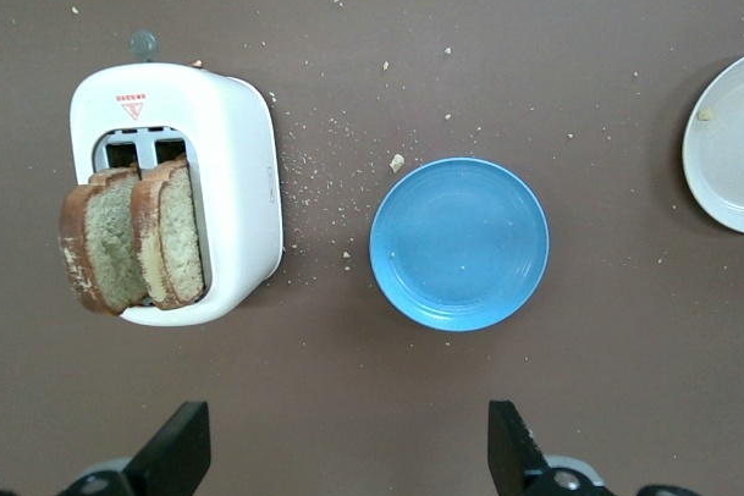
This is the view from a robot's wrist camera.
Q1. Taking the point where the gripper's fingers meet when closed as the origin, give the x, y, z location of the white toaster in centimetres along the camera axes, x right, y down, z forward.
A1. (-11.2, -10.8, 24.1)

